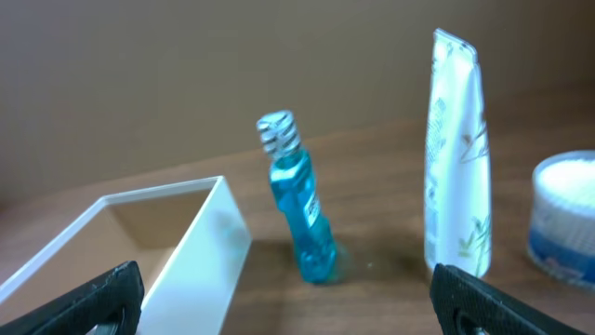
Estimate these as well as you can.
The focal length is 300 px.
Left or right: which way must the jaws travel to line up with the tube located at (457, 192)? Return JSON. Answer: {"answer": "right"}
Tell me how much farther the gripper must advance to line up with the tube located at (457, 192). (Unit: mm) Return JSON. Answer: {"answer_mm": 101}
